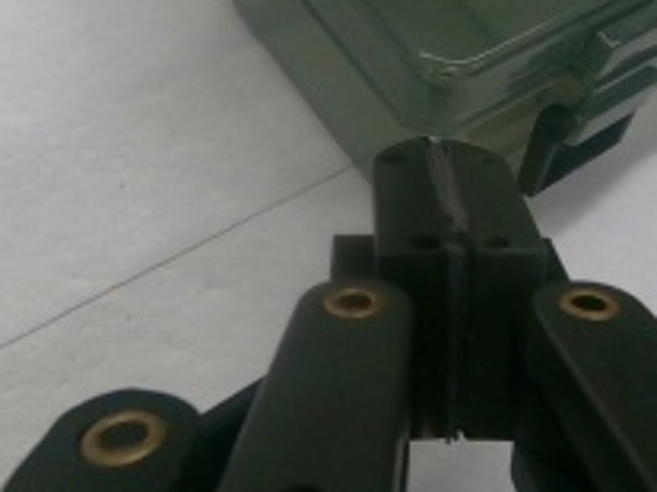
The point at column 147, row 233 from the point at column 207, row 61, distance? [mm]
approx 42 millimetres

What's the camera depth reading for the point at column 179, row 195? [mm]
134 millimetres from the camera.

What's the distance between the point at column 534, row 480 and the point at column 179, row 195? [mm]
I'd say 85 millimetres.

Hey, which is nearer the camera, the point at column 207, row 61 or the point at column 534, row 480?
The point at column 534, row 480, by the look of it.

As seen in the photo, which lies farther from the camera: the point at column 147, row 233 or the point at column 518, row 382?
The point at column 147, row 233, by depth.

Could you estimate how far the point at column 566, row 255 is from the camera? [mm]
About 134 millimetres.

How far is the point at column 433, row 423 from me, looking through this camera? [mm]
The camera is 87 millimetres from the point at column 433, row 423.

